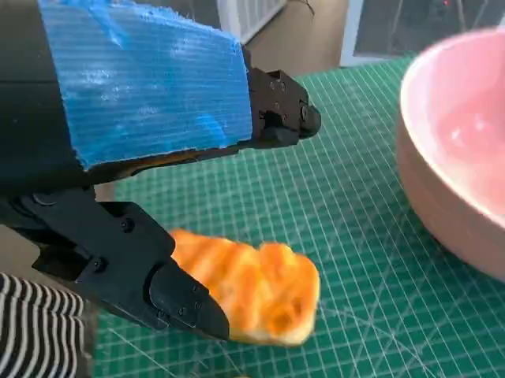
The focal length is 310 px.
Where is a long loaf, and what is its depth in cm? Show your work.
Location: (252, 287)
Edge pixels: (235, 339), (247, 244)
Size in the image = √((247 - 235)² + (339 - 244)²) = 96 px
Actual size ≈ 5.6 cm
Distance from the camera = focal length × actual size / size in the image = 310 × 5.6 / 96 = 18.1 cm
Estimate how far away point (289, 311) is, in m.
0.173
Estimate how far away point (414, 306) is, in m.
0.203
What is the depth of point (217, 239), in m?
0.203
